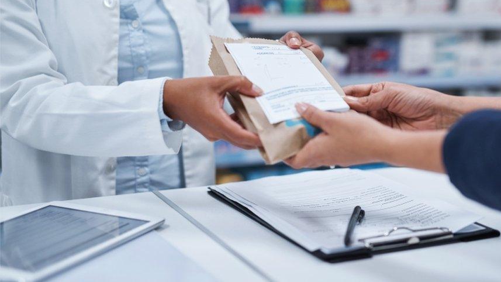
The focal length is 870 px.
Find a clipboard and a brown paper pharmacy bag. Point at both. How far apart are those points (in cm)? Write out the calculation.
Clipboard: at (372, 241), depth ≈ 105.5 cm
Brown paper pharmacy bag: at (254, 112), depth ≈ 111.6 cm
Gap in the image plane ≈ 21.3 cm
Depth gap = 111.6 − 105.5 = 6.1 cm
Total distance = √(gap in the image plane² + depth gap²) = √(21.3² + 6.1²) = 22.2 cm
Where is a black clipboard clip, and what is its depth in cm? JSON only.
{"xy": [407, 239], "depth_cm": 106.5}
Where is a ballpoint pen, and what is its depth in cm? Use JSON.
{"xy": [353, 223], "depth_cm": 107.7}
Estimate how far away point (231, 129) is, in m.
1.116
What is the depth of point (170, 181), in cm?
145.5
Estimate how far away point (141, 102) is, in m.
1.201
